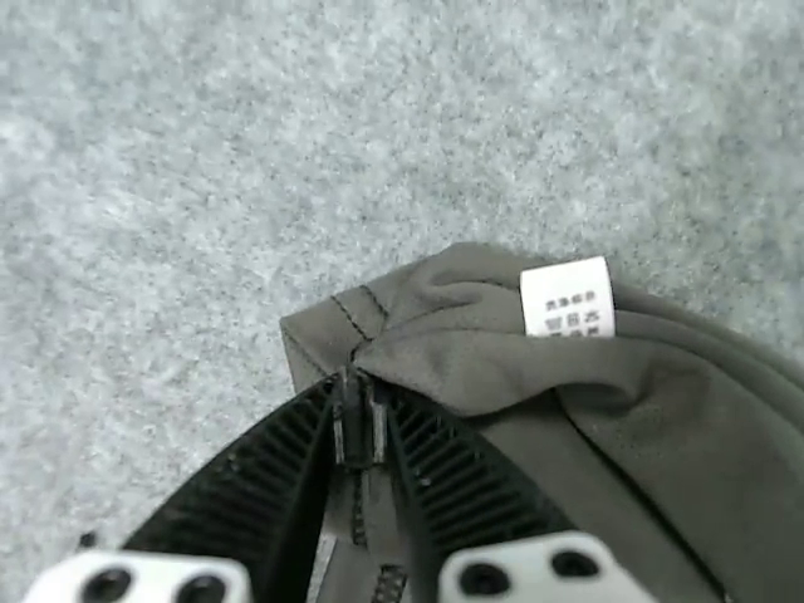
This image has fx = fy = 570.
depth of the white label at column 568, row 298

Roughly 0.12 metres.

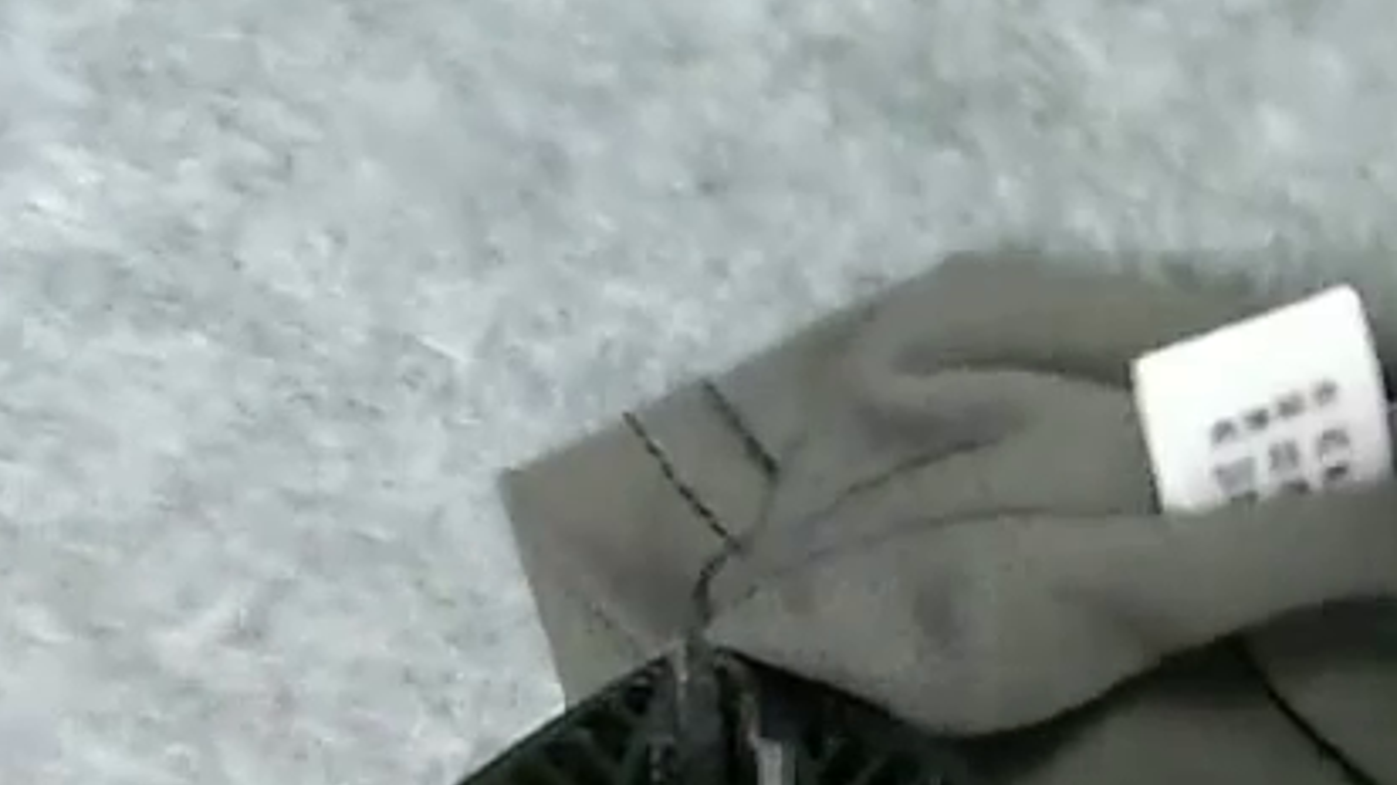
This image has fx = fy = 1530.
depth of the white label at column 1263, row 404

Roughly 0.12 metres.

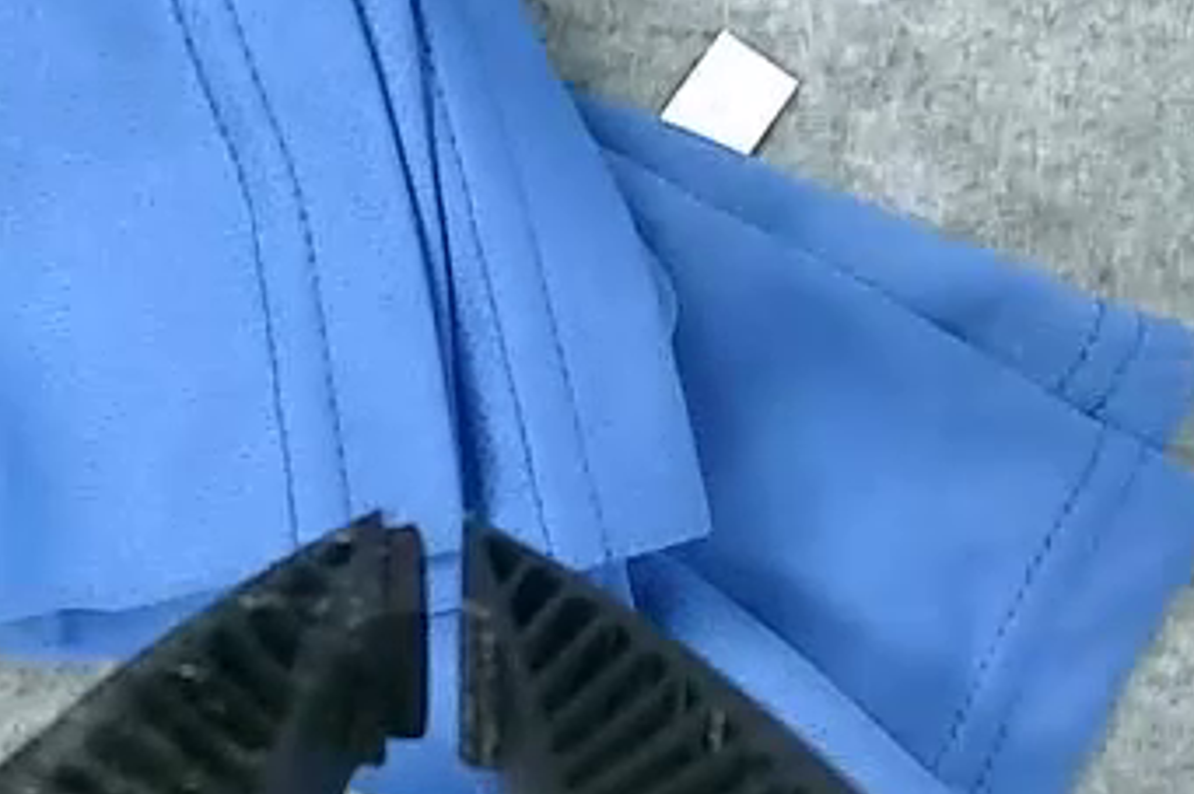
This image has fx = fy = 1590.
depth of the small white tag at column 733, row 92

Roughly 0.23 metres.

